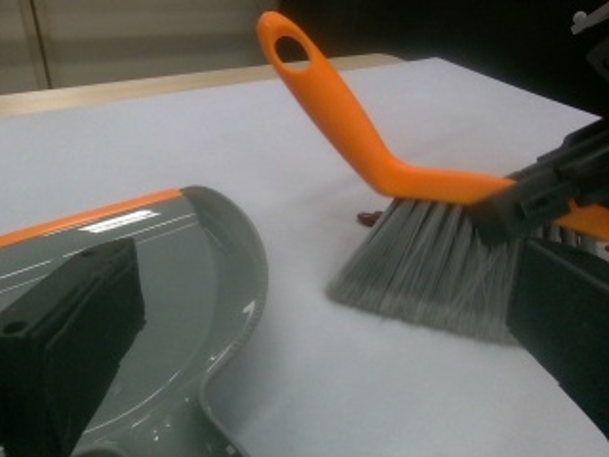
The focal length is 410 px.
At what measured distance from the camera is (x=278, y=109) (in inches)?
15.73

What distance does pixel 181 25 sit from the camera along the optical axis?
4.713 feet

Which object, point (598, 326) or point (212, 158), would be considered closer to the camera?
point (598, 326)

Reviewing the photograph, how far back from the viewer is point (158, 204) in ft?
0.787

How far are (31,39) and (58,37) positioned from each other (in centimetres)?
7.5

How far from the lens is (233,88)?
0.425 metres

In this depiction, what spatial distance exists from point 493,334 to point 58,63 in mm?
1459

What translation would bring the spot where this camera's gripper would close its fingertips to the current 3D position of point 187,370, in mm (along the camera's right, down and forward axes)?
(-52, 51, 50)

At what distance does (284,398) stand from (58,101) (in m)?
0.370

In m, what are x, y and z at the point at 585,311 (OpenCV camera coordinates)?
(0.047, 0.014, 0.072)

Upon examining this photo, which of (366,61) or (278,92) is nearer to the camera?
(278,92)

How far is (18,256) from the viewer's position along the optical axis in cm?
19.5

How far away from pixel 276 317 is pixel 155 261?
0.069 meters

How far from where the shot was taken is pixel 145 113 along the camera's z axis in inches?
13.72

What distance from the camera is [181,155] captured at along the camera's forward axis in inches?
11.90

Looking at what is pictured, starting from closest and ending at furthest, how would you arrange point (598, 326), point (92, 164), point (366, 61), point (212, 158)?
point (598, 326) < point (92, 164) < point (212, 158) < point (366, 61)

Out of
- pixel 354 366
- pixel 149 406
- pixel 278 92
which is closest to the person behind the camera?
pixel 149 406

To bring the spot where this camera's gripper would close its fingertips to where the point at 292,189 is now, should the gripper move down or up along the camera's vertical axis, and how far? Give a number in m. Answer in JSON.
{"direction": "up", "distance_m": 0.034}

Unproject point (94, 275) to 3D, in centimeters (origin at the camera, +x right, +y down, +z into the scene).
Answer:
(-3.8, 0.8, 7.2)

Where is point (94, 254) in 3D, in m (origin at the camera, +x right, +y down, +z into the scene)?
(-0.042, 0.005, 0.081)

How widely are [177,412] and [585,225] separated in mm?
200

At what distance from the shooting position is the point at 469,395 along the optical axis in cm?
18.2

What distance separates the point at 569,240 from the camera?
0.686 ft

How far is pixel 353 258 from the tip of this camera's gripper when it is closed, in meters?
0.115

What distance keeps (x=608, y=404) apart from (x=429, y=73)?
0.588 m

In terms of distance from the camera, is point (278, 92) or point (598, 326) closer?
point (598, 326)

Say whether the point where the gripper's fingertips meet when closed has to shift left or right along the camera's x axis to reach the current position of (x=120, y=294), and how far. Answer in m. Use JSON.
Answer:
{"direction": "left", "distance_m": 0.040}
